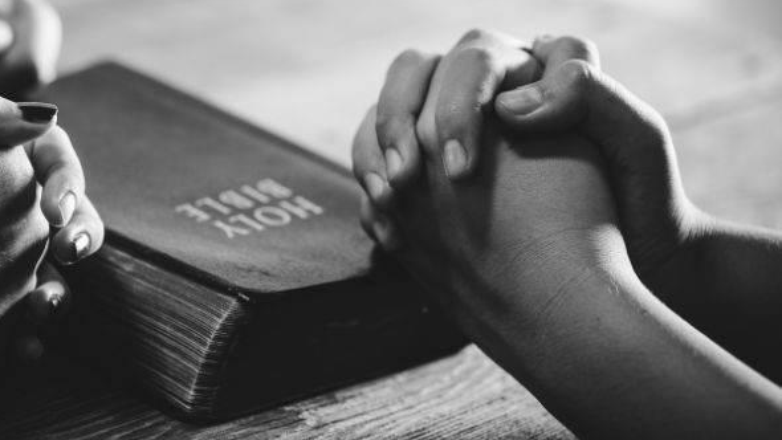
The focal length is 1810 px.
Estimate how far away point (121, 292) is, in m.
0.621
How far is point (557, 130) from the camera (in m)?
0.620
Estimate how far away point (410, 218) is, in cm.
63.8
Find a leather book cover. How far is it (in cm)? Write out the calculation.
Location: (225, 259)
Edge pixels: (51, 100), (377, 374)
Span in the image = √((377 - 51)² + (374 - 100)²) = 426 px
Real span ≈ 15.0 cm
Depth = focal length · real span / span in the image = 1810 · 15.0 / 426 = 63.7 cm
